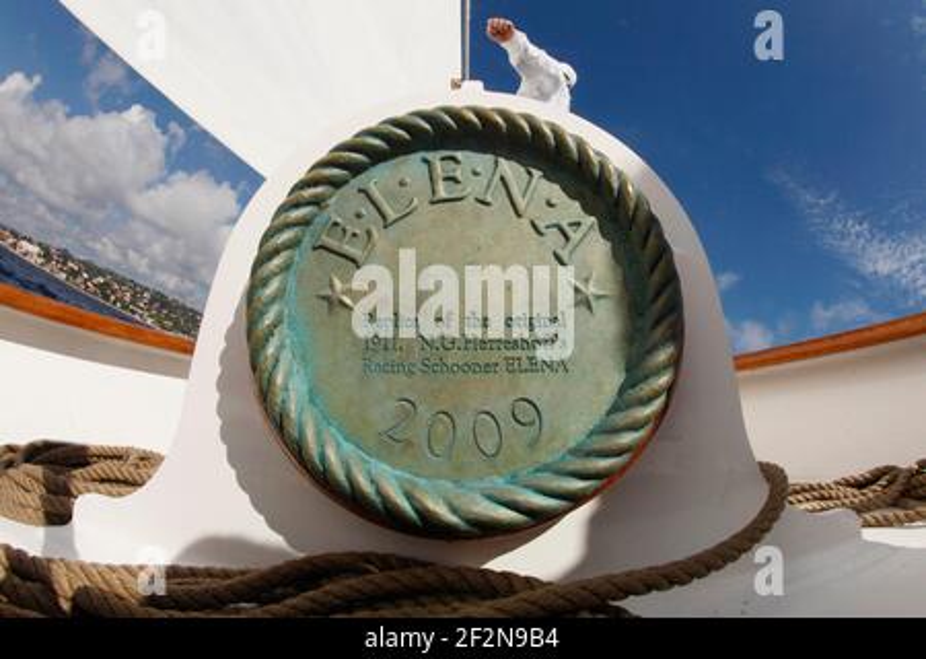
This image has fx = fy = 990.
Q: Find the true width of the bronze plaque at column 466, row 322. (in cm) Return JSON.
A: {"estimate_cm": 36.0}
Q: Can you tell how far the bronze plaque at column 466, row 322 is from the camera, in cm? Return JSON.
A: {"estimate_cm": 83.5}
